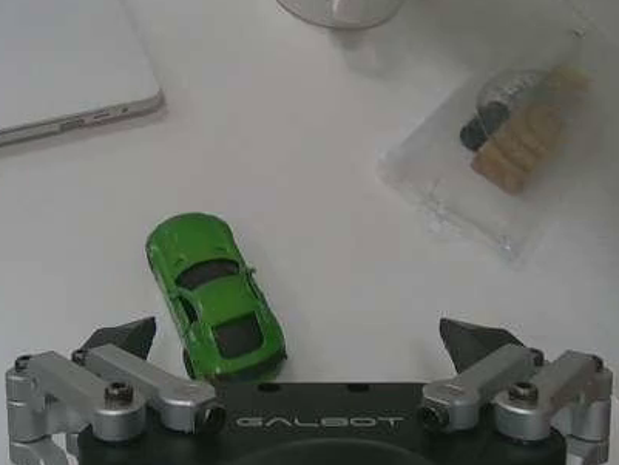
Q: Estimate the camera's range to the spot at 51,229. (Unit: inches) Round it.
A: That's 10 in.
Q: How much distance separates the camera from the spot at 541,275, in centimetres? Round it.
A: Maybe 31 cm.
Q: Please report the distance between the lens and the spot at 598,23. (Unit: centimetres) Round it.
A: About 44 cm.
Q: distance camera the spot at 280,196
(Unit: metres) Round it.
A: Roughly 0.30 m.
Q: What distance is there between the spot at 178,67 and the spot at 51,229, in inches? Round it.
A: approx 5 in
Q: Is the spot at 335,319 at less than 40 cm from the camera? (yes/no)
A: Yes
